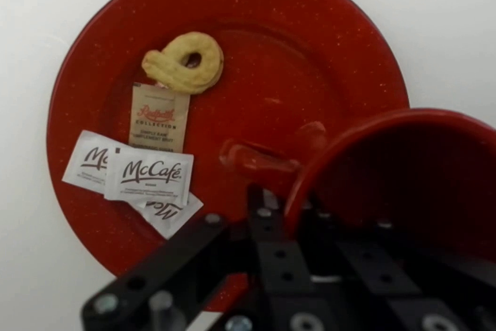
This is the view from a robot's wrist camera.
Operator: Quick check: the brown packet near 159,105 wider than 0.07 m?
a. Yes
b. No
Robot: b
